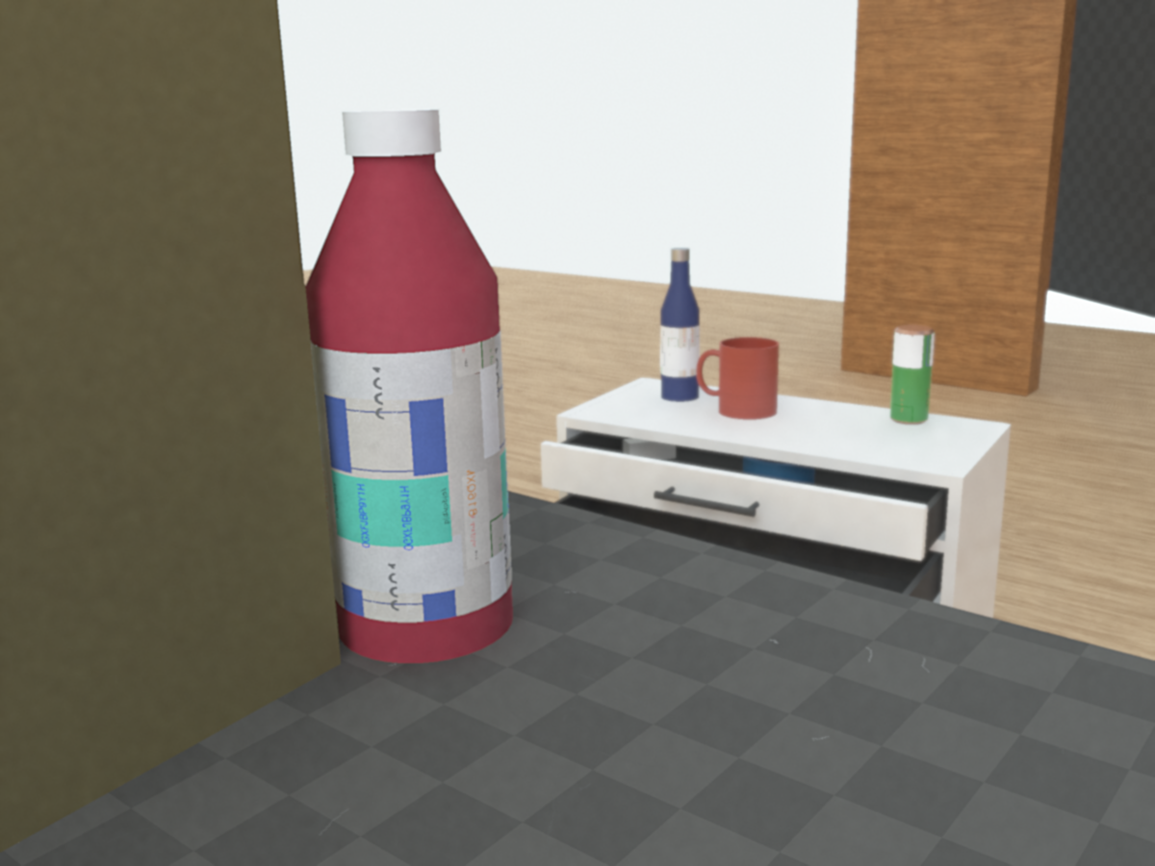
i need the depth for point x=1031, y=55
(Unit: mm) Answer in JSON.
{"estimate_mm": 3116}
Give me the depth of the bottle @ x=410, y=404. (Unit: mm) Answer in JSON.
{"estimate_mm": 344}
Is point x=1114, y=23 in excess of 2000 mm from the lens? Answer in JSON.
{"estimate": true}
